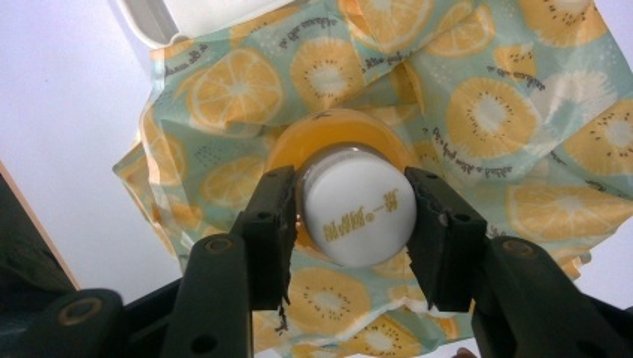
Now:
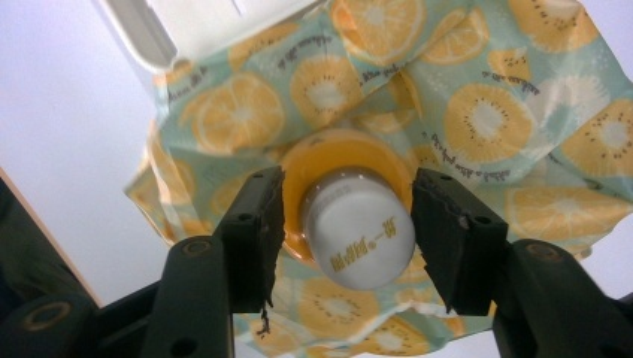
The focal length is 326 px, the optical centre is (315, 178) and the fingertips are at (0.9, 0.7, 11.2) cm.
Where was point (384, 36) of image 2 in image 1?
[390, 22]
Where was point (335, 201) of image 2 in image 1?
[331, 171]
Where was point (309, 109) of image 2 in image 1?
[309, 92]
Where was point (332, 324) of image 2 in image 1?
[320, 319]
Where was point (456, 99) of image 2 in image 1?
[459, 92]
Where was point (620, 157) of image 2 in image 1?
[626, 155]
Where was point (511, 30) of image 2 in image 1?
[518, 26]
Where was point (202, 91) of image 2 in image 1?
[200, 67]
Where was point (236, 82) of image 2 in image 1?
[235, 57]
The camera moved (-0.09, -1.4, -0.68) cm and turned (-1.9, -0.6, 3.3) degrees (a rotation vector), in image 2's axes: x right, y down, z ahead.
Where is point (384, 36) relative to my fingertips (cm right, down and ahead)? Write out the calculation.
Match in image 1: (390, 22)
Lens distortion: small
With the camera's turn undone = (390, 22) rotated by (1.9, 0.6, -3.3) degrees = (385, 4)
Parallax in y = 4 - 36 = -32 px
Pixels from centre = 4 - 178 = -174 px
Depth = (focal length * move down - pixels from centre * move ahead) / parallax = (326 * (-1.4) - (-174) * (-0.68)) / (-32) = (-456.4 - 118.32) / (-32) = -574.72 / (-32) = 18.0 cm
Right of the camera = (x - centre x) * depth / focal length = (384 - 315) * 18.0 / 326 = 3.8 cm
Down from the camera = (y - centre y) * depth / focal length = (36 - 178) * 18.0 / 326 = -7.8 cm
From the fingertips = (right, down, depth) - fingertips = (3.8, -7.8, 18.0) - (0.9, 0.7, 11.2) = (2.9, -8.5, 6.8) cm
Between the fingers? no
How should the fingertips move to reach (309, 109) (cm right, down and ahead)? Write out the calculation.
Match in image 1: (309, 92)
Lens distortion: small
With the camera's turn undone = (309, 92) rotated by (1.9, 0.6, -3.3) degrees = (307, 81)
Parallax in y = 81 - 109 = -28 px
Pixels from centre = 81 - 178 = -97 px
Depth = (focal length * move down - pixels from centre * move ahead) / parallax = (326 * (-1.4) - (-97) * (-0.68)) / (-28) = (-456.4 - 65.96) / (-28) = -522.36 / (-28) = 18.7 cm
Right of the camera = (x - centre x) * depth / focal length = (309 - 315) * 18.7 / 326 = -0.3 cm
Down from the camera = (y - centre y) * depth / focal length = (109 - 178) * 18.7 / 326 = -4.0 cm
From the fingertips = (right, down, depth) - fingertips = (-0.3, -4.0, 18.7) - (0.9, 0.7, 11.2) = (-1.2, -4.7, 7.5) cm
Between the fingers? no
